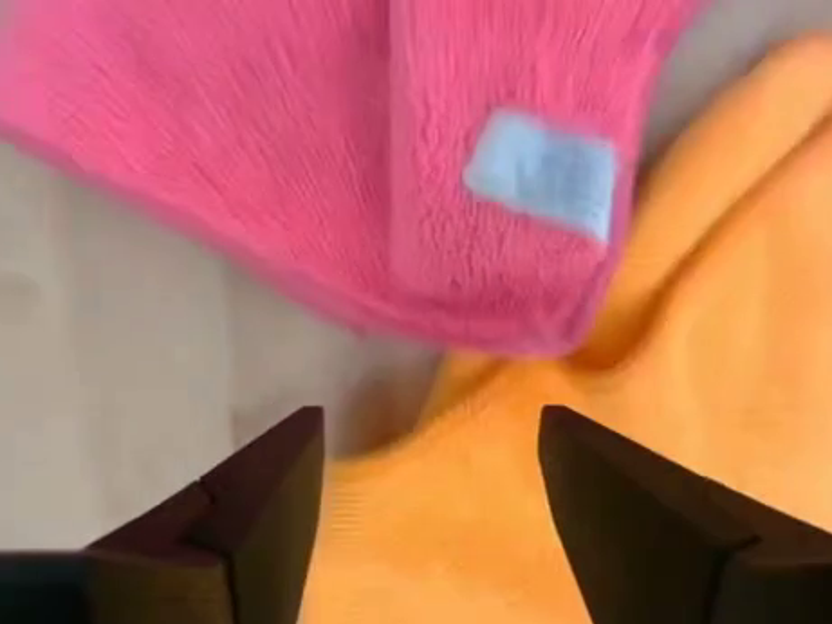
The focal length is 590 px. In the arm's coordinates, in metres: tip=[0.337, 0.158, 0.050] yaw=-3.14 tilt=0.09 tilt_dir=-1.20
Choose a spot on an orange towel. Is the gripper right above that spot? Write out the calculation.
Orange towel: at (751, 361)
Going straight down, the gripper lands at: (434, 351)
Offset right in the picture: about 0.080 m
Offset up in the picture: about -0.001 m
Picture right, in the arm's axes = (cos(yaw), sin(yaw)) = (cos(-3.14), sin(-3.14)) = (-1.000, -0.002)
Picture up, in the arm's axes = (-sin(yaw), cos(yaw)) = (0.002, -1.000)
Move = offset right * picture right + offset up * picture up = 0.080 * (-1.000, -0.002) + (-0.001) * (0.002, -1.000) = (-0.080, 0.001) m
Target = tip + move = (0.337, 0.158) + (-0.080, 0.001) = (0.257, 0.159) m
Distance to move = sqrt((-0.080)^2 + 0.001^2) = 0.080 m
Lined up (within 0.02 m)? 0.080 >= 0.02, so no
